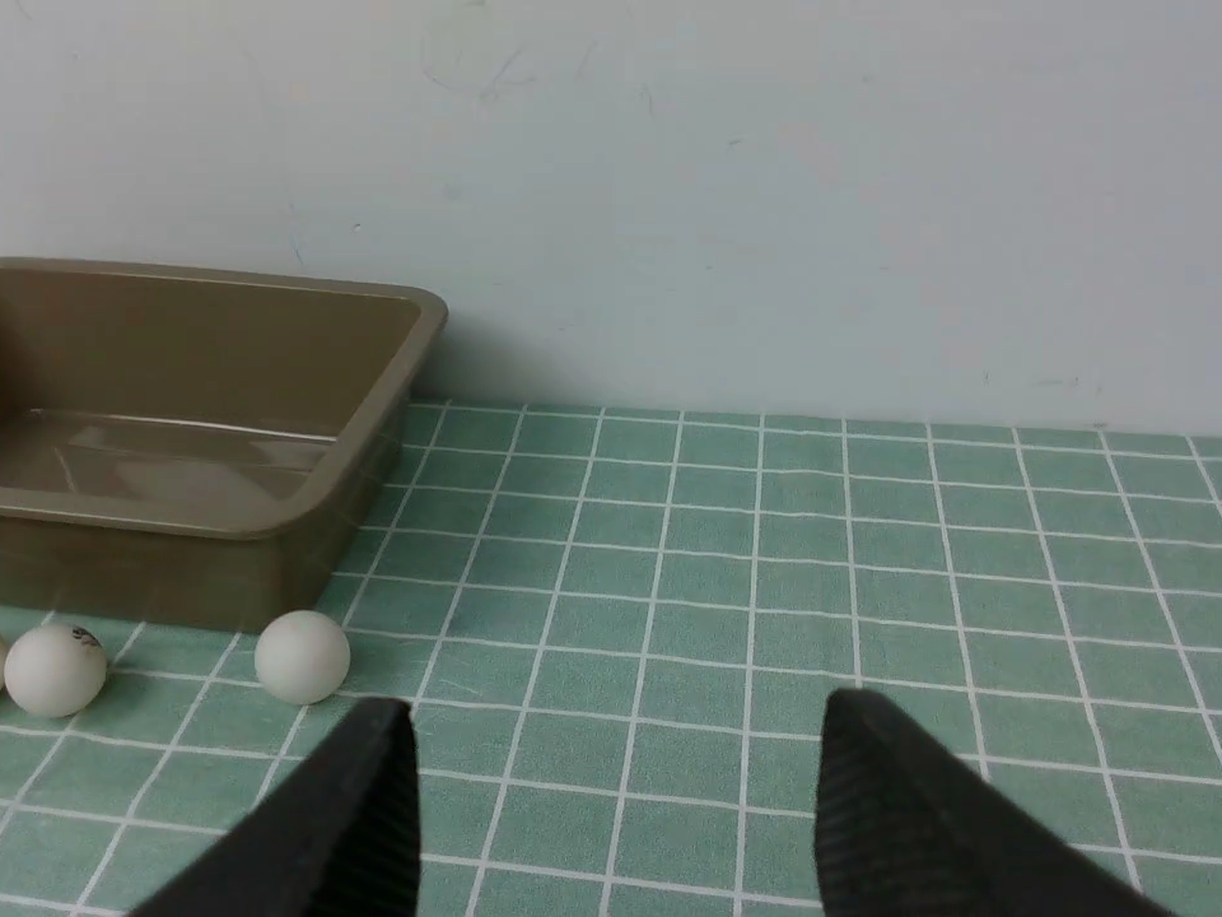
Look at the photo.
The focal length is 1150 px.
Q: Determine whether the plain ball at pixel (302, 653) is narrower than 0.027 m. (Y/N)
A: N
